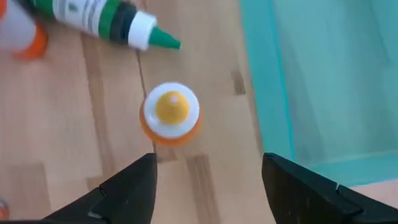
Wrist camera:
the orange bottle at (171, 113) camera range	0.120 m
nearer to lens (the green bottle at (97, 10) / pixel (286, 19))	the green bottle at (97, 10)
point-to-point distance the orange bottle at (171, 113)–the green bottle at (97, 10)	0.119 m
closest between pixel (289, 196) and pixel (257, 5)	pixel (289, 196)
3D dist pixel (194, 51) to pixel (280, 115)	0.094 m
pixel (232, 23) distance from viewpoint	0.237 m
